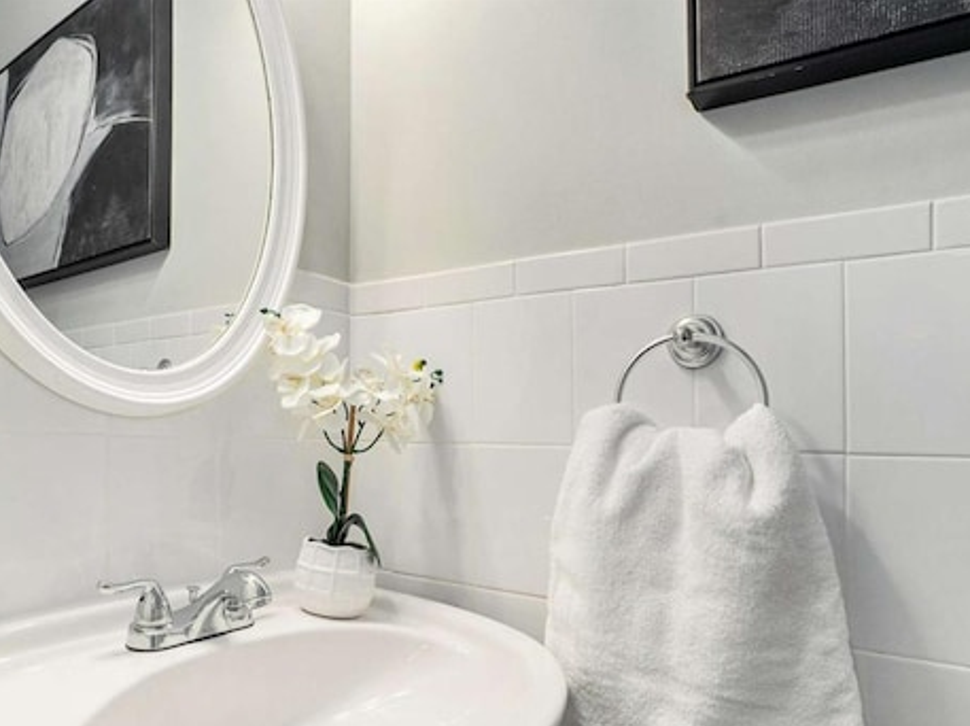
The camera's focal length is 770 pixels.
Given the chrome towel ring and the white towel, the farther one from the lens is the chrome towel ring.
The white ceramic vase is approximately 86 millimeters in width.
